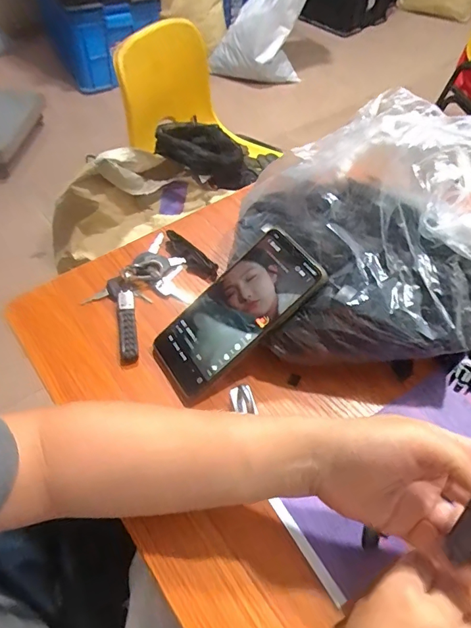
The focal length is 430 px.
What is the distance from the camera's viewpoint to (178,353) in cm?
41.3

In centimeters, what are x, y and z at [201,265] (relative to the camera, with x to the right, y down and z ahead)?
(-3.8, -5.5, 49.1)

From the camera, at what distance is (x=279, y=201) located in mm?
436

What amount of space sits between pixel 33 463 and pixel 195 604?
15.1 cm

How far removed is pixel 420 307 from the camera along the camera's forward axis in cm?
37.1

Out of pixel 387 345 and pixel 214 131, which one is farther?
pixel 214 131

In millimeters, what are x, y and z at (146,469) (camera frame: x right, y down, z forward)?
(-61, 106, 297)

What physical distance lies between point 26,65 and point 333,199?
6.651 feet

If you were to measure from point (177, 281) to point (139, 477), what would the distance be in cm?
24.8

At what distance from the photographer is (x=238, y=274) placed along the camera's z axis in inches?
16.24

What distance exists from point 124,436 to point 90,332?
0.179 m

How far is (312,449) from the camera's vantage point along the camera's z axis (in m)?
0.278

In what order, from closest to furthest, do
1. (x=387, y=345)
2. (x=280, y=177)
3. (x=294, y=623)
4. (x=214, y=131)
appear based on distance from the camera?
(x=294, y=623), (x=387, y=345), (x=280, y=177), (x=214, y=131)

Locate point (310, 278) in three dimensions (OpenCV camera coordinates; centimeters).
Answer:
(6.5, -3.1, 37.9)

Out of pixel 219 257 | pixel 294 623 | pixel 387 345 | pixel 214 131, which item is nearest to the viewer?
pixel 294 623

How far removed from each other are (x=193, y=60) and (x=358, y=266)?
96.1 cm

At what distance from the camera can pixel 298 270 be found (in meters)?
0.384

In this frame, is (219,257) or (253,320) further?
(219,257)

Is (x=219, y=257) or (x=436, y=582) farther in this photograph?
(x=219, y=257)

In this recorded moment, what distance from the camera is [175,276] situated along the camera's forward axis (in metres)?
0.490

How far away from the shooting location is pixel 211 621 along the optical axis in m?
0.301

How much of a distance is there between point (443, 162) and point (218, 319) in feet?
0.753

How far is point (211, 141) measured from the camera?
1026mm
